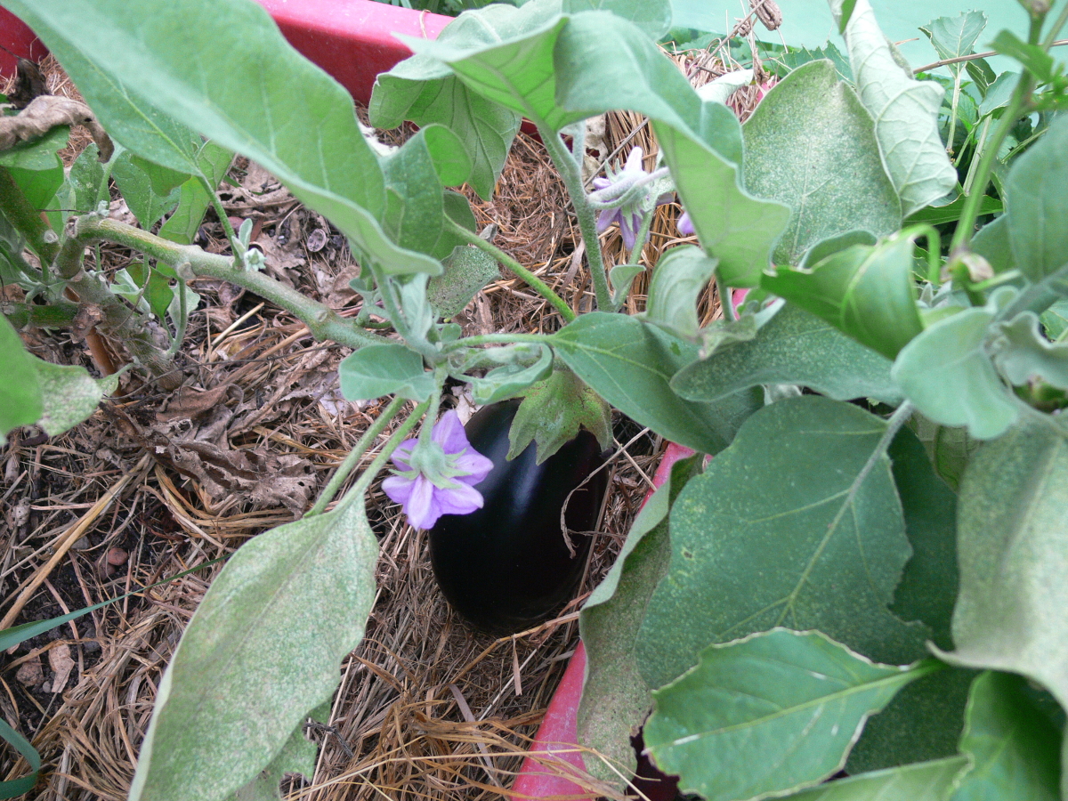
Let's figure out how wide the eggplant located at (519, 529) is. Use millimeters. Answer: Roughly 78 mm.
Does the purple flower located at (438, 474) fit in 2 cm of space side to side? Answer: No.
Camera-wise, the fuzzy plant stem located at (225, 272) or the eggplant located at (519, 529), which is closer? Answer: The nearer one is the fuzzy plant stem.
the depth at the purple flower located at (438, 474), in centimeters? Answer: Roughly 36.0 cm.
